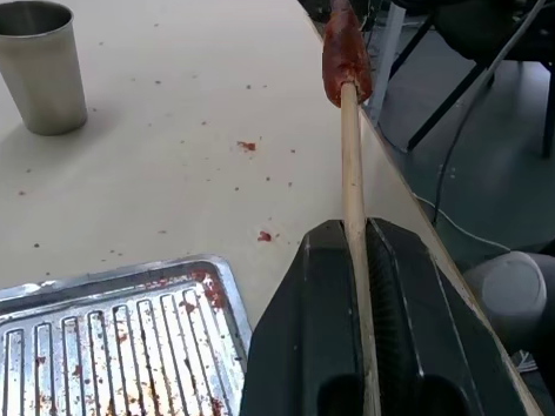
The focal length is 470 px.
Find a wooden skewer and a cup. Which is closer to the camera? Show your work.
Wooden skewer: pixel (354, 203), depth: about 9.9 cm
Cup: pixel (31, 64), depth: about 31.5 cm
Comparison: 9.9 < 31.5
Answer: wooden skewer
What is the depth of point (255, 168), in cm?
34.2
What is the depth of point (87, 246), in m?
0.276
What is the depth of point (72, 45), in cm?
33.2
